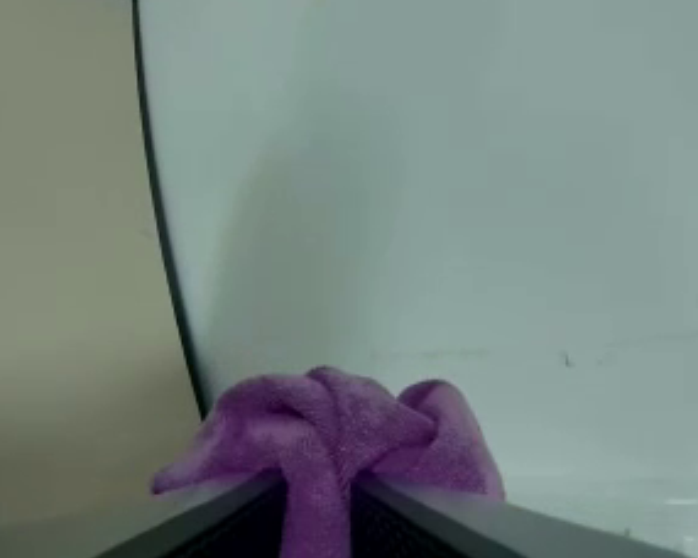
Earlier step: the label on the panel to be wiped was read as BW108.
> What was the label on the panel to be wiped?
BW108
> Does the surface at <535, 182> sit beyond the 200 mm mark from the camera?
Yep
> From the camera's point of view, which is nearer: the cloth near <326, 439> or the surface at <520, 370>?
The cloth near <326, 439>
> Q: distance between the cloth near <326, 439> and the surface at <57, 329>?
514 mm
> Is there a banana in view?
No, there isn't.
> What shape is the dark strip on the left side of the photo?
It is a long, thin, slightly curved line.
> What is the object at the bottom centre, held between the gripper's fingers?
It is a crumpled purple cloth.
